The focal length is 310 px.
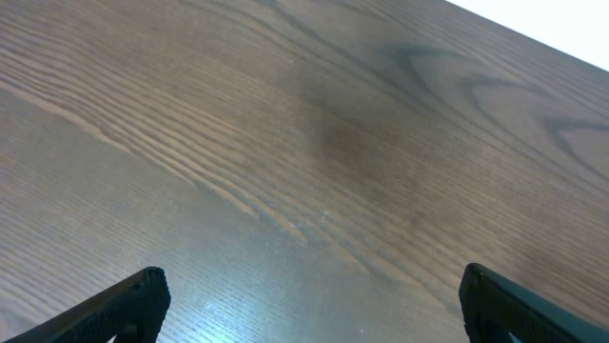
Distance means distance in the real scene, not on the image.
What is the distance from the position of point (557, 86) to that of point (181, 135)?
0.456 m

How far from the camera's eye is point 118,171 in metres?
0.341

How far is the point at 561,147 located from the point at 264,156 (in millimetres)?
350

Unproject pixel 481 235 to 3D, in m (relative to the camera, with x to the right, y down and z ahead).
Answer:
(0.192, 0.070, 0.339)

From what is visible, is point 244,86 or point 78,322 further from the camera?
point 244,86

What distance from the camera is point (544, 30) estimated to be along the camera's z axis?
0.372 meters

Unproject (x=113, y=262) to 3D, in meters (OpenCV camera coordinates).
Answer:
(-0.203, 0.095, 0.322)

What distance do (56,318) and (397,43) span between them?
1.330 ft

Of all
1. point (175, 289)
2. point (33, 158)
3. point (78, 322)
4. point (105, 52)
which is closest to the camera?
point (78, 322)

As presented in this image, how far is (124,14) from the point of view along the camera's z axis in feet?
1.243

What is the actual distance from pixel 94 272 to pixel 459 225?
1.289 feet

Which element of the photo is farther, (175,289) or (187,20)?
(187,20)

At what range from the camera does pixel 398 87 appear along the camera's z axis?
1.215 feet

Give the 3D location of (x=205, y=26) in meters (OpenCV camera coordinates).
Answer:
(-0.125, -0.180, 0.379)

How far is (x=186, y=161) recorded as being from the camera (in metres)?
0.345

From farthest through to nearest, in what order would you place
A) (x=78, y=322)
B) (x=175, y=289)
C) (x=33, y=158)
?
(x=33, y=158)
(x=175, y=289)
(x=78, y=322)

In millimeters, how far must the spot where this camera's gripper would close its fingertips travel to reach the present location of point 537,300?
59

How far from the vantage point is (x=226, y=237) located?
1.084 ft

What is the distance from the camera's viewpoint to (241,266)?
1.067ft

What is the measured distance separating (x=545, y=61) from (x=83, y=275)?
1.933 ft

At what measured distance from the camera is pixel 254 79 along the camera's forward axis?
1.204ft

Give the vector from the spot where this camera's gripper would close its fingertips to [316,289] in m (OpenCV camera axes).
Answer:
(0.011, 0.088, 0.228)

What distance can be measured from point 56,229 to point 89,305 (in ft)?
1.116

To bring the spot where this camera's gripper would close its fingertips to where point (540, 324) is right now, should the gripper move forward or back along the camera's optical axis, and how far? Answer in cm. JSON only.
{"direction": "back", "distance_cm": 3.2}

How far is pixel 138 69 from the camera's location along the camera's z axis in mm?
365

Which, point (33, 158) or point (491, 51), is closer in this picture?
point (33, 158)

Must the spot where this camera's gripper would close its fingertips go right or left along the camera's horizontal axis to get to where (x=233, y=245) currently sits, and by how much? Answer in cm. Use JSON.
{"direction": "left", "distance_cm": 7.7}
